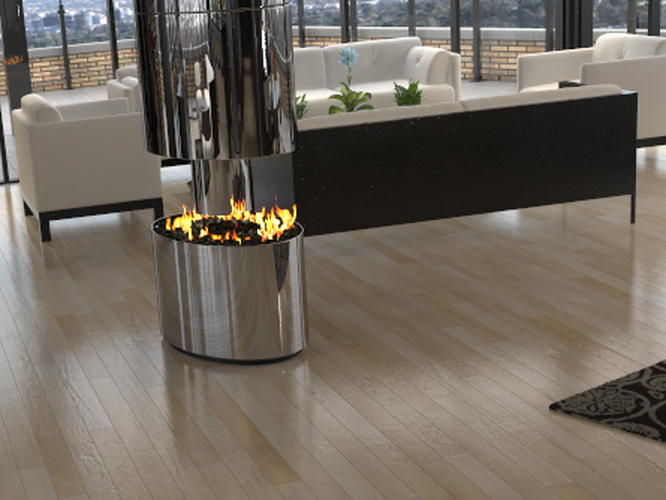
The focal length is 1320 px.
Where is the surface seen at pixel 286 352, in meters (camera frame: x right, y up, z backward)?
(-0.20, -0.44, -5.65)

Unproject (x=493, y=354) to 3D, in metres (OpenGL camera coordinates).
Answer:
(0.67, -0.44, -5.66)

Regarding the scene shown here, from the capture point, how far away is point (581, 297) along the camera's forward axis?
645 centimetres

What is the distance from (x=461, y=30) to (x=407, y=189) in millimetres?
4592

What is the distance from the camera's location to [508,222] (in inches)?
319

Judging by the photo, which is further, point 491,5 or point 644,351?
point 491,5

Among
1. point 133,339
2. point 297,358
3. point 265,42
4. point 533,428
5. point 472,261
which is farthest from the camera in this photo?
point 472,261

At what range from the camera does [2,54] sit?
409 inches

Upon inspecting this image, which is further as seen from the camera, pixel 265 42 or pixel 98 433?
pixel 265 42

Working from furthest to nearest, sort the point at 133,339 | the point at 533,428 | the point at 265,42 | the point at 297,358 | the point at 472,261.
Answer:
1. the point at 472,261
2. the point at 133,339
3. the point at 297,358
4. the point at 265,42
5. the point at 533,428

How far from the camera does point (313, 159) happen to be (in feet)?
23.5

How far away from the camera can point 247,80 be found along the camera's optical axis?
5.35 meters

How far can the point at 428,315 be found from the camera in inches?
247

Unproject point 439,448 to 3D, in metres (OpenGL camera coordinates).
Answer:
(0.37, -0.69, -4.66)

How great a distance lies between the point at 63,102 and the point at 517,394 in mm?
6418

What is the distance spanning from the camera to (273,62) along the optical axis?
5.38m

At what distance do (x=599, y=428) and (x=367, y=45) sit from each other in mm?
6703

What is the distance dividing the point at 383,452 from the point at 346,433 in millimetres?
236

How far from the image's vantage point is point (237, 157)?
17.8 ft

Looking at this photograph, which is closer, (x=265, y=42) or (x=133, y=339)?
(x=265, y=42)

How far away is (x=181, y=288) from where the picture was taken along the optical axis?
18.7ft

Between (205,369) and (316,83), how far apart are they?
18.4 feet

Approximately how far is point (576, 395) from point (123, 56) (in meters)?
6.56
